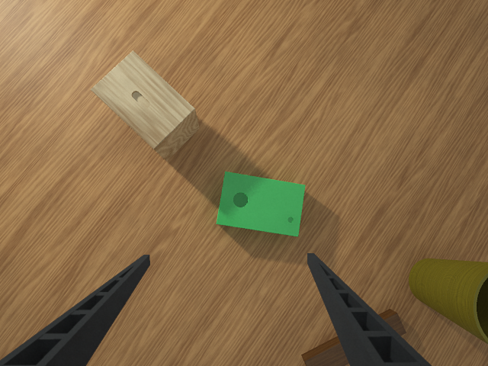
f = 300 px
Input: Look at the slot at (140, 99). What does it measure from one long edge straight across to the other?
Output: 0.8 centimetres.
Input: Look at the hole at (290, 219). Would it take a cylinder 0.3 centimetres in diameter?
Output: Yes.
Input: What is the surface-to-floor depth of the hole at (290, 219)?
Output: 0.3 centimetres.
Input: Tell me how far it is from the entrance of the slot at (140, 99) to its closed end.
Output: 0.3 centimetres.
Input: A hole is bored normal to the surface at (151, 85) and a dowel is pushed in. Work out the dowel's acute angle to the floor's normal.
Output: 0°.
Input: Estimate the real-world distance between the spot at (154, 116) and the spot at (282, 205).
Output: 17.1 centimetres.
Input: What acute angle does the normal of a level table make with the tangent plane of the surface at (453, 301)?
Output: 6°.
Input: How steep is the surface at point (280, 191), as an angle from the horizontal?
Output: 0°.
